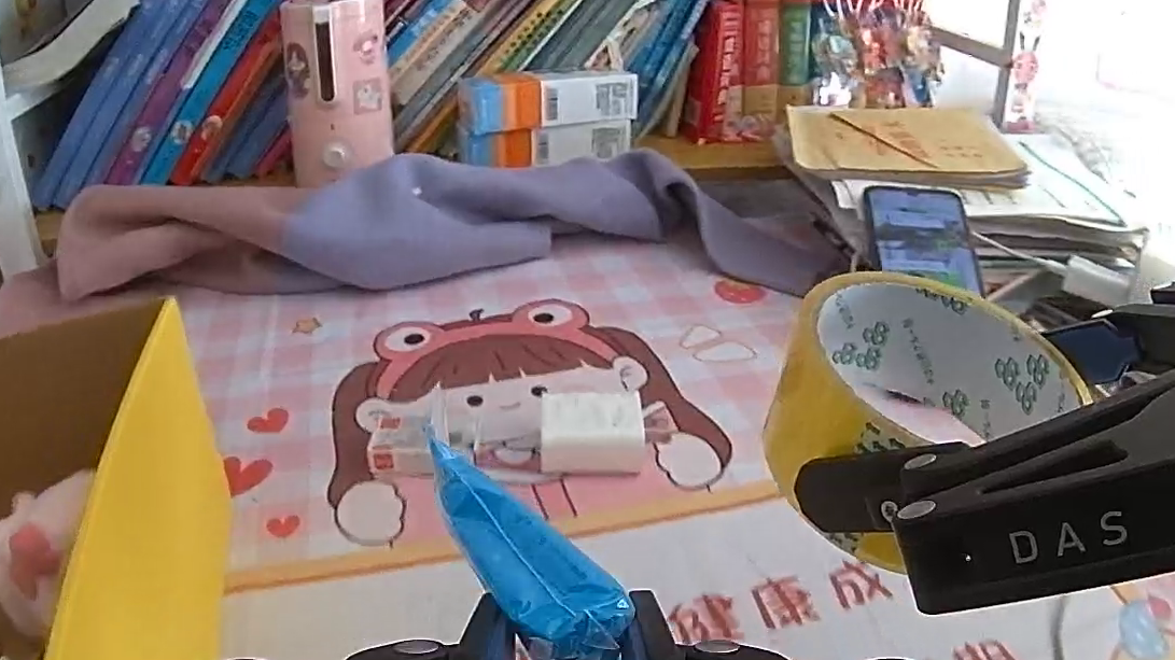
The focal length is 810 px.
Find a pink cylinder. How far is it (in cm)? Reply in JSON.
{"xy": [335, 37], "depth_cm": 52.8}
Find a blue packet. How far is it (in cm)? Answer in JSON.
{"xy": [569, 609], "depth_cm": 12.6}
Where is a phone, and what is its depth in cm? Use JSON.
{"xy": [922, 236], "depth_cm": 49.2}
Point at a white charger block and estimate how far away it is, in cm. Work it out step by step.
Location: (586, 430)
Edge pixels: (541, 433), (644, 432)
Span in the image = √((644 - 541)² + (433 - 432)²) = 103 px
Real span ≈ 4.9 cm
Depth = focal length · real span / span in the image = 810 · 4.9 / 103 = 38.5 cm
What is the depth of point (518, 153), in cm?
64.4
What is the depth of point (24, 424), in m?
0.307
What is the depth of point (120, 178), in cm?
62.0
